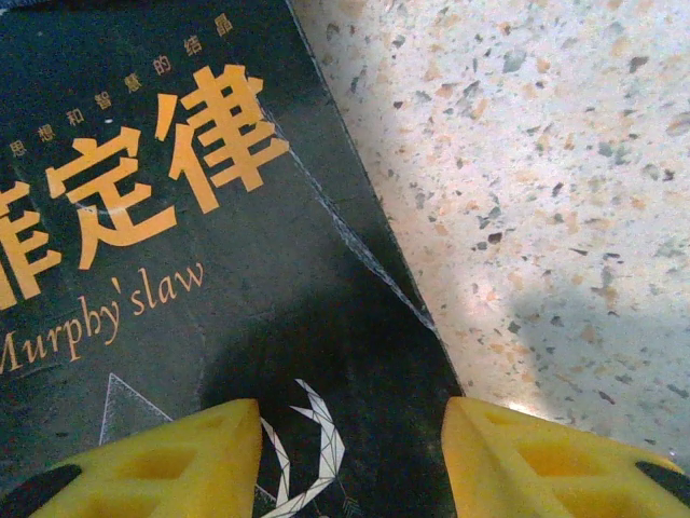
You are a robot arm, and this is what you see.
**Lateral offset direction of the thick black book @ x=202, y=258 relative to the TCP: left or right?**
left

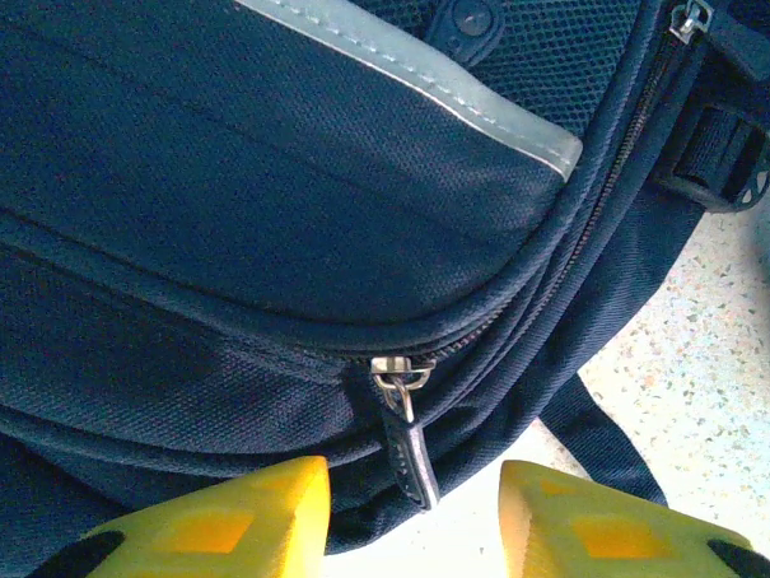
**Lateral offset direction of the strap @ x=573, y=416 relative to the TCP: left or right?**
right

